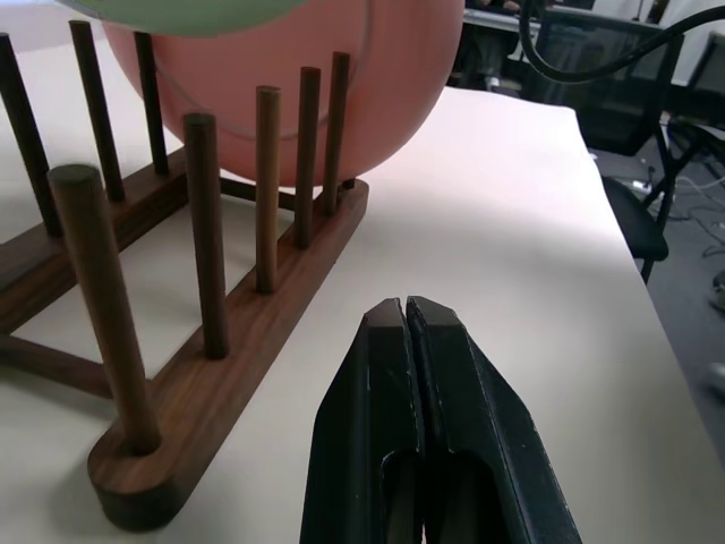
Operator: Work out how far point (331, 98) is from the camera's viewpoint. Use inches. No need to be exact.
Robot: approx. 8 inches
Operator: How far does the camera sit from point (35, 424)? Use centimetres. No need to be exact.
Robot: approx. 14 centimetres
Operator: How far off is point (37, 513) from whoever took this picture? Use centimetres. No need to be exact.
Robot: approx. 12 centimetres
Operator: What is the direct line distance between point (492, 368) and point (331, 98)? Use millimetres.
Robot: approx. 173 millimetres
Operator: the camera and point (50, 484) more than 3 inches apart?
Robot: yes
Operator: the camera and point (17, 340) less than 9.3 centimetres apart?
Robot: no
